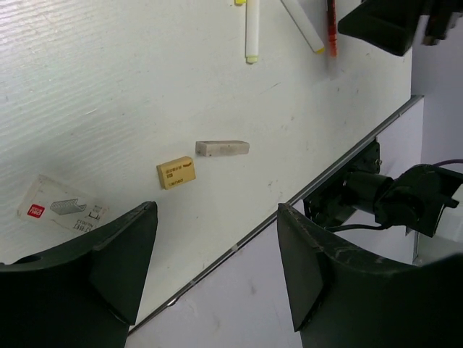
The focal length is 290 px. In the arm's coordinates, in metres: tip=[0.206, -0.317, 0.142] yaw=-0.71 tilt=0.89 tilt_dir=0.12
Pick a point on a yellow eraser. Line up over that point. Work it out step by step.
Yellow eraser: at (177, 172)
Where the gripper would land: (126, 165)
Error right in the picture ~ 0.042 m
Error up in the picture ~ -0.010 m
Picture right, in the arm's axes = (cos(yaw), sin(yaw)) = (cos(-0.71), sin(-0.71)) = (0.758, -0.652)
Picture up, in the arm's axes = (-sin(yaw), cos(yaw)) = (0.652, 0.758)
Move = error right * picture right + error up * picture up = 0.042 * (0.758, -0.652) + (-0.010) * (0.652, 0.758) = (0.025, -0.035) m
Target = tip + move = (0.206, -0.317) + (0.025, -0.035) = (0.231, -0.352) m
Length of the move = sqrt(0.025**2 + (-0.035)**2) = 0.043 m
Lined up before the move (within 0.02 m)? 0.043 >= 0.02, so no
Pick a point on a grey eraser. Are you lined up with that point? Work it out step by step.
Grey eraser: at (213, 148)
Where the gripper would land: (126, 165)
Error right in the picture ~ 0.077 m
Error up in the picture ~ 0.009 m
Picture right, in the arm's axes = (cos(yaw), sin(yaw)) = (cos(-0.71), sin(-0.71)) = (0.758, -0.652)
Picture up, in the arm's axes = (-sin(yaw), cos(yaw)) = (0.652, 0.758)
Move = error right * picture right + error up * picture up = 0.077 * (0.758, -0.652) + 0.009 * (0.652, 0.758) = (0.064, -0.043) m
Target = tip + move = (0.206, -0.317) + (0.064, -0.043) = (0.270, -0.360) m
Length of the move = sqrt(0.064**2 + (-0.043)**2) = 0.077 m
Lined up (within 0.02 m)? 0.077 >= 0.02, so no
